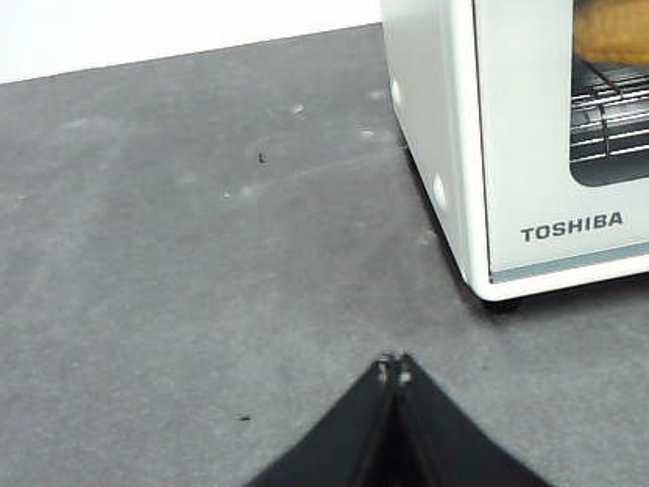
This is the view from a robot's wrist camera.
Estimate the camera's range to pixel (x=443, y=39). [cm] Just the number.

23.6

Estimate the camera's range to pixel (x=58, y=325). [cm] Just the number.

36.5

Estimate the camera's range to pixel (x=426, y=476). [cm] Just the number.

8.8

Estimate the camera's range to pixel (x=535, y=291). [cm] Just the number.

28.1

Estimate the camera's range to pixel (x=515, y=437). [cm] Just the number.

25.5

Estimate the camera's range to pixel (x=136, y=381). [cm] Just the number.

31.9

